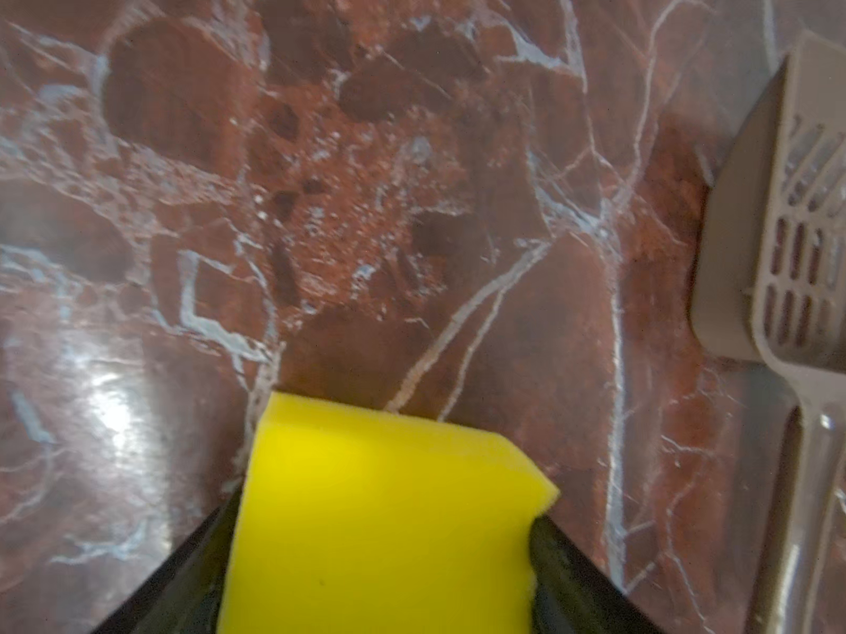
Would the yellow sponge at (391,507) need a longer hook than the brown slotted scoop at (789,294) to pull it in to the camera?
Answer: no
If the photo is cropped starting at the lower edge, would the yellow sponge at (391,507) be removed before the brown slotted scoop at (789,294)?
Answer: yes
If a tool must reach the yellow sponge at (391,507) from the side not facing the brown slotted scoop at (789,294), is that left or right, from the camera's view?
Answer: left
Sweeping your eyes across the image from left to right, which do you reach first, the yellow sponge at (391,507) or the brown slotted scoop at (789,294)?
Answer: the yellow sponge
